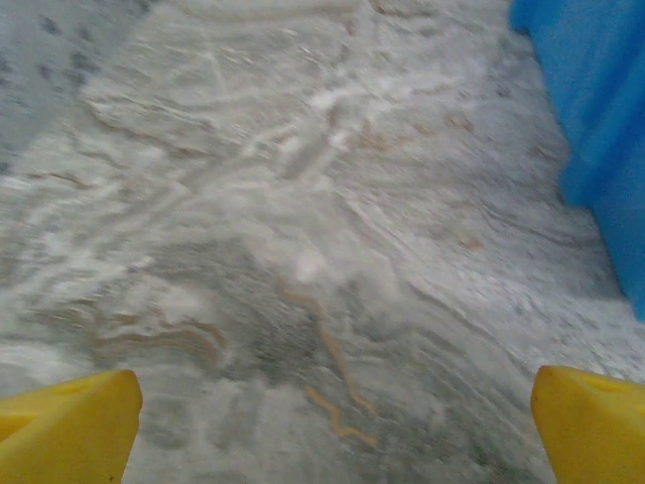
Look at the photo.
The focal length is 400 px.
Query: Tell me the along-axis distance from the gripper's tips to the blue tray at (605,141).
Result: approximately 6.9 cm
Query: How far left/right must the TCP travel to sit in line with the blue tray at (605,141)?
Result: 9.4 cm to the right
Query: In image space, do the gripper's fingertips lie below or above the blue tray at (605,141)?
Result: below
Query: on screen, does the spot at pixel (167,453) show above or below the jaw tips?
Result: below
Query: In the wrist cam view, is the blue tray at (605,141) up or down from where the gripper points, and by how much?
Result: 4.5 cm up
